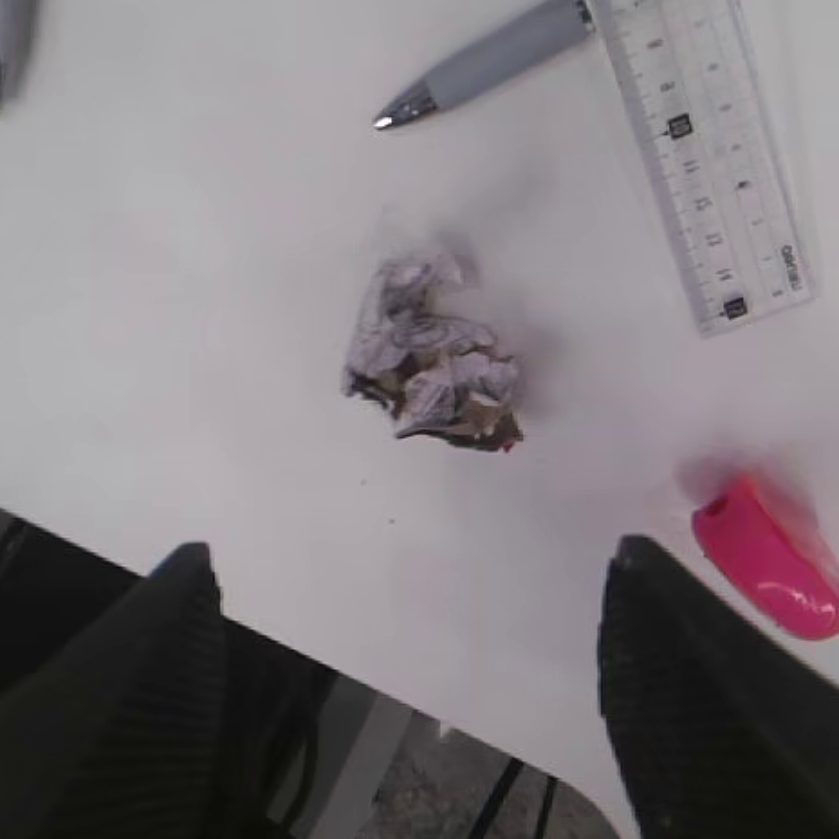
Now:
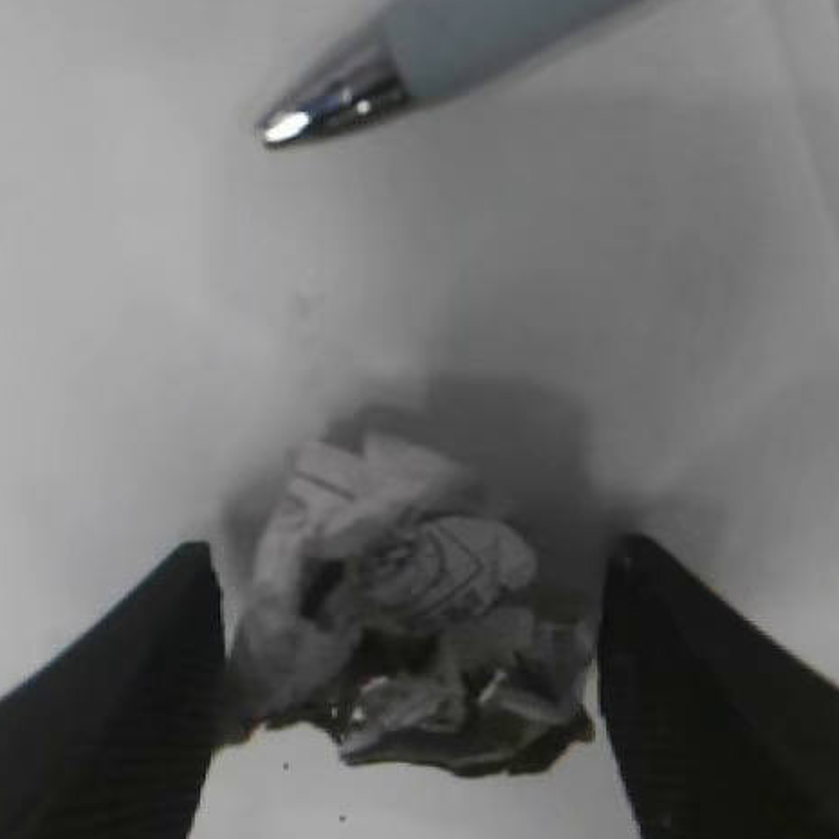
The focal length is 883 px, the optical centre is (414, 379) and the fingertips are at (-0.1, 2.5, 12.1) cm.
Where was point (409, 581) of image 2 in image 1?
[430, 335]
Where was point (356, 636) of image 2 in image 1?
[404, 353]
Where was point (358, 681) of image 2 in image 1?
[404, 381]
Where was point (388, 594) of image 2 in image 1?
[420, 339]
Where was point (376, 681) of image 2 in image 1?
[414, 377]
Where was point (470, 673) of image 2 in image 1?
[457, 386]
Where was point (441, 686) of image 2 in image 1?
[444, 379]
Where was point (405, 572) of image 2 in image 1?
[428, 331]
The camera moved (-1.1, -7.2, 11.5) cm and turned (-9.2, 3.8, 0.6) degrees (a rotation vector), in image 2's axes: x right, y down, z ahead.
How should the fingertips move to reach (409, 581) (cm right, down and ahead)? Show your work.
Same point in image 1: (430, 335)
Lens distortion: small
Without the rotation = (430, 335) rotated by (9.2, -3.8, -0.6) degrees = (370, 190)
Shift in y = 190 - 581 = -391 px
Pixels from centre = 190 - 379 = -189 px
Depth = (focal length · move down - pixels from centre · move ahead) / shift = (883 · (-7.2) - (-189) · 11.5) / (-391) = (-6357.6 - (-2173.5)) / (-391) = -4184.1 / (-391) = 10.7 cm
Right of the camera = (x - centre x) · depth / focal length = (409 - 414) · 10.7 / 883 = -0.1 cm
Down from the camera = (y - centre y) · depth / focal length = (581 - 379) · 10.7 / 883 = 2.4 cm
From the fingertips = (right, down, depth) - fingertips = (-0.1, 2.4, 10.7) - (-0.1, 2.5, 12.1) = (0.0, -0.1, -1.4) cm
Is that point where the fingertips would close? yes
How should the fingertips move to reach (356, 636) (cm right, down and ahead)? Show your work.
Same point in image 1: (404, 353)
Lens distortion: small
Without the rotation = (404, 353) rotated by (9.2, -3.8, -0.6) degrees = (343, 209)
Shift in y = 209 - 636 = -427 px
Pixels from centre = 209 - 379 = -170 px
Depth = (focal length · move down - pixels from centre · move ahead) / shift = (883 · (-7.2) - (-170) · 11.5) / (-427) = (-6357.6 - (-1955)) / (-427) = -4402.6 / (-427) = 10.3 cm
Right of the camera = (x - centre x) · depth / focal length = (356 - 414) · 10.3 / 883 = -0.7 cm
Down from the camera = (y - centre y) · depth / focal length = (636 - 379) · 10.3 / 883 = 3.0 cm
From the fingertips = (right, down, depth) - fingertips = (-0.7, 3.0, 10.3) - (-0.1, 2.5, 12.1) = (-0.6, 0.5, -1.8) cm
Is that point where the fingertips would close? yes
